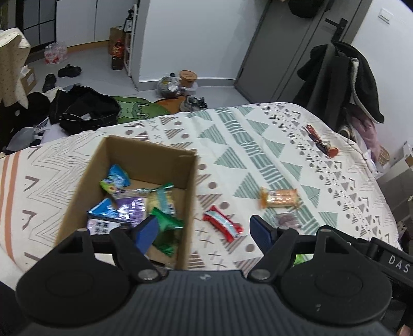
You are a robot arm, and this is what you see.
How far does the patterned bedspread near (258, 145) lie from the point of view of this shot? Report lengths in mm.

491

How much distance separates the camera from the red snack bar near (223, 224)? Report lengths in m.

0.314

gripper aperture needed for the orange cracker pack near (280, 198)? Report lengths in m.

0.039

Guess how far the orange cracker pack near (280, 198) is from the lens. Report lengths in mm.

370

